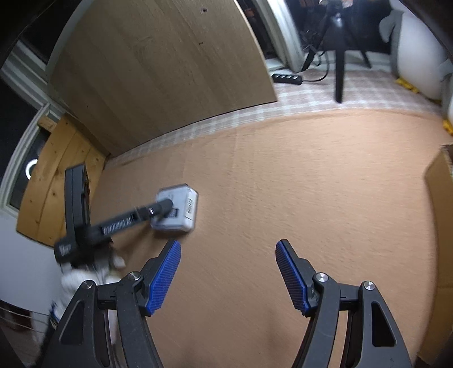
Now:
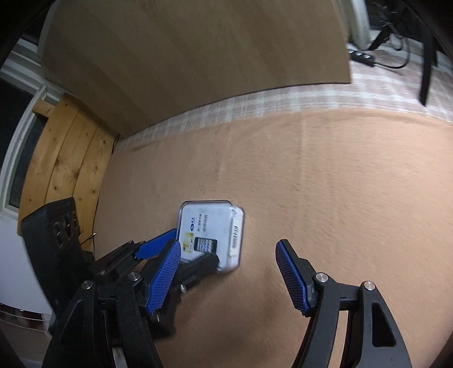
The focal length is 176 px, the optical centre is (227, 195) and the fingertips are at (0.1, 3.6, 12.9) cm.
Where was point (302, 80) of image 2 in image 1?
[241, 105]
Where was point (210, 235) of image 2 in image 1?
[174, 206]
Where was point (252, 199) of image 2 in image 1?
[202, 185]
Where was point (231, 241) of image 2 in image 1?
[186, 207]
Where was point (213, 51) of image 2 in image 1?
[181, 90]
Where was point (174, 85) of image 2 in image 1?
[155, 114]
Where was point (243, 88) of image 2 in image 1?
[202, 115]
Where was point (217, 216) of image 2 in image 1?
[178, 194]
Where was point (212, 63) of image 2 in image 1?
[181, 98]
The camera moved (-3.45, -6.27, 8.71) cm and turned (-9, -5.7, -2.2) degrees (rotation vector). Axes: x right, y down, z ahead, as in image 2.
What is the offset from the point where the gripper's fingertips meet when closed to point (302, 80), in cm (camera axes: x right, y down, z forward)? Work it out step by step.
Same point in image 1: (241, 105)
Lens distortion: too large to triangulate
Depth by eye ≈ 17.3 cm
Right of the camera ≈ 9.6 cm
Down from the camera ≈ -14.8 cm
Offset = (right, down, depth) - fingertips = (9.6, -14.8, 17.3) - (0.1, 3.6, 12.9) = (9.5, -18.4, 4.4) cm
Between the fingers? no
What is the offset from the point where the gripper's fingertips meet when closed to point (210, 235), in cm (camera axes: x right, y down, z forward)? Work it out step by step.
Same point in image 1: (174, 206)
Lens distortion: small
Corrected for the turn = (174, 206) rotated by (9, 5.7, 2.2) degrees = (193, 177)
Parallax in y = 177 - 235 = -58 px
Pixels from centre = 177 - 195 = -18 px
Depth = (focal length × move down - pixels from centre × move ahead) / parallax = (176 × (-6.27) - (-18) × 8.71) / (-58) = (-1103.52 - (-156.78)) / (-58) = -946.74 / (-58) = 16.3 cm
Right of the camera = (x - centre x) × depth / focal length = (210 - 227) × 16.3 / 176 = -1.6 cm
Down from the camera = (y - centre y) × depth / focal length = (235 - 195) × 16.3 / 176 = 3.7 cm
Offset = (right, down, depth) - fingertips = (-1.6, 3.7, 16.3) - (0.1, 3.6, 12.9) = (-1.7, 0.1, 3.4) cm
Between the fingers? no
